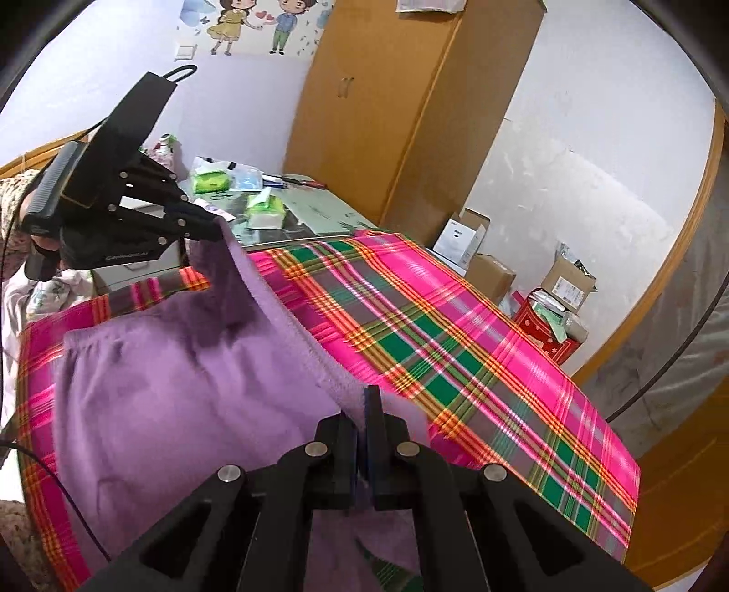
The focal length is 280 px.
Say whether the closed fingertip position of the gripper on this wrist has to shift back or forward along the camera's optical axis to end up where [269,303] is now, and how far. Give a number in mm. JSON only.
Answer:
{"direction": "forward", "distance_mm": 30}

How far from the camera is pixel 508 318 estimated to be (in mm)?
483

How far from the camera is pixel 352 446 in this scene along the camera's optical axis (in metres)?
0.084

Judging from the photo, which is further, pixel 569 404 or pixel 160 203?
pixel 569 404

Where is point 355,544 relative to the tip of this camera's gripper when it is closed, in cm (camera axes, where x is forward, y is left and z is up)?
(2.3, 0.6, -12.4)

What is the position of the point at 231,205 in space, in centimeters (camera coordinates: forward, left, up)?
(76.5, 41.1, 36.3)

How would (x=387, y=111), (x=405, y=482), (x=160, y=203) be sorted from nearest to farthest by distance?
(x=405, y=482) < (x=160, y=203) < (x=387, y=111)

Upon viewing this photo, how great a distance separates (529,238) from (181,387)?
1.323 meters

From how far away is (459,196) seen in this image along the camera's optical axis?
1190 mm

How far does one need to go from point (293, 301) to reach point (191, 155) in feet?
4.171

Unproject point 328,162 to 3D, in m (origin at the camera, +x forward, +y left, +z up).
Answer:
(1.073, 0.143, 0.684)

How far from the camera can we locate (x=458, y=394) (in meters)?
0.315

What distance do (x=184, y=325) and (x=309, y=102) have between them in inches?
52.99

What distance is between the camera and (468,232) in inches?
46.24

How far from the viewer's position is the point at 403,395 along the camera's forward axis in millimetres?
292

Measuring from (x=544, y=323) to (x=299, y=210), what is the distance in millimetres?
939

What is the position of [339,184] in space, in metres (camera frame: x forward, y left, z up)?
(1.062, 0.092, 0.560)

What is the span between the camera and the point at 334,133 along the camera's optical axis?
997mm

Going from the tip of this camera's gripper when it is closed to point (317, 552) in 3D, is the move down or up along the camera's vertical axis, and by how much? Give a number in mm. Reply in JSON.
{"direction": "down", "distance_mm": 125}

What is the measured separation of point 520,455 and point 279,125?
163.4cm

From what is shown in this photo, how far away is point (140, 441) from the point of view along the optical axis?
161 millimetres

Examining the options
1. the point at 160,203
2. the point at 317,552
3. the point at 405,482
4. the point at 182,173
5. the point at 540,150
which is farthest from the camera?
the point at 182,173

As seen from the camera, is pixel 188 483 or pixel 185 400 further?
pixel 185 400

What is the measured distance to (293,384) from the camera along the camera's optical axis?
239 millimetres

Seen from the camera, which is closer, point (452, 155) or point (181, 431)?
point (181, 431)

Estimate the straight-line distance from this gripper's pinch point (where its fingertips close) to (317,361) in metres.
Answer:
0.028

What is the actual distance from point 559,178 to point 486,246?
0.508 meters
